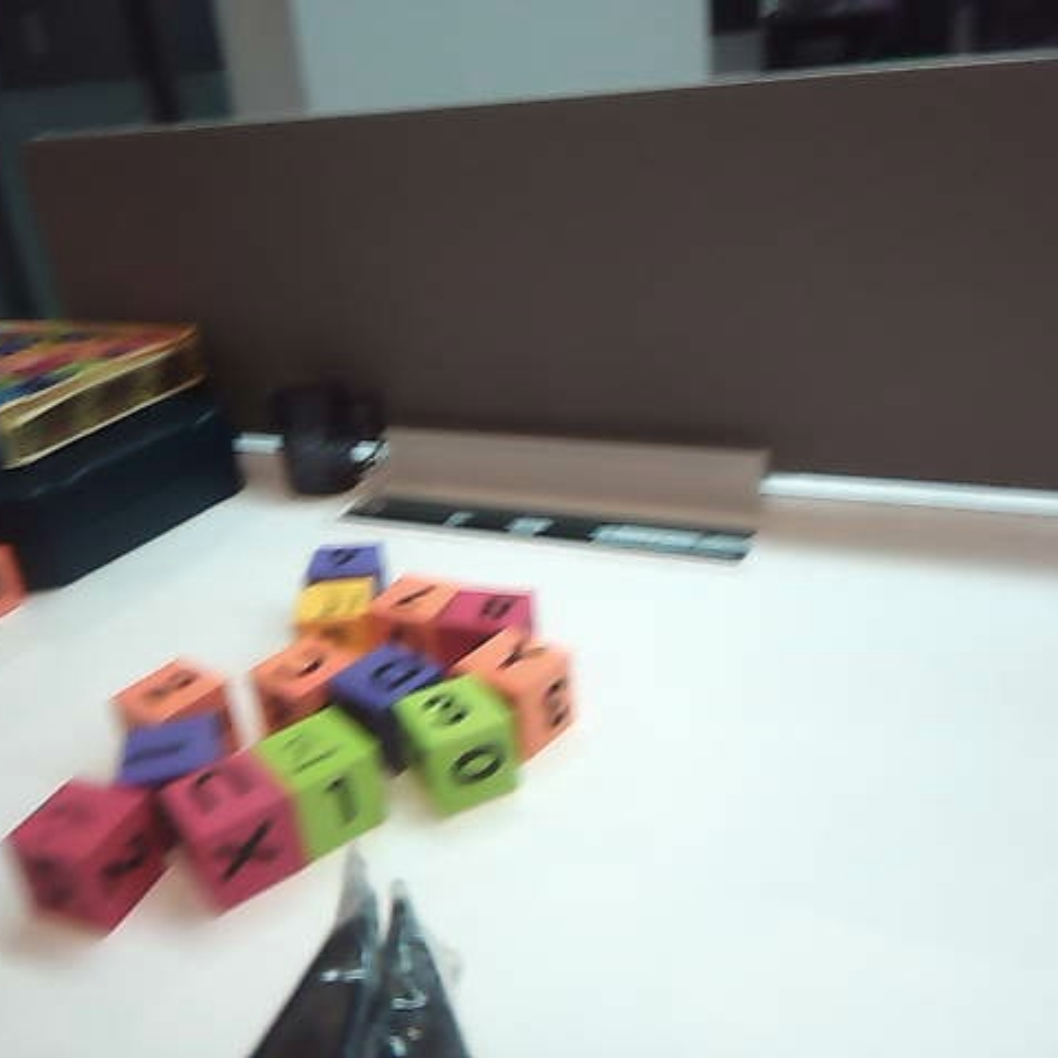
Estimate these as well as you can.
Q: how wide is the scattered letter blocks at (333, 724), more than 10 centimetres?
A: nope
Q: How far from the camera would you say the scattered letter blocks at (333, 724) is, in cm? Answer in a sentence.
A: The scattered letter blocks at (333, 724) has a depth from the camera of 55.5 centimetres.
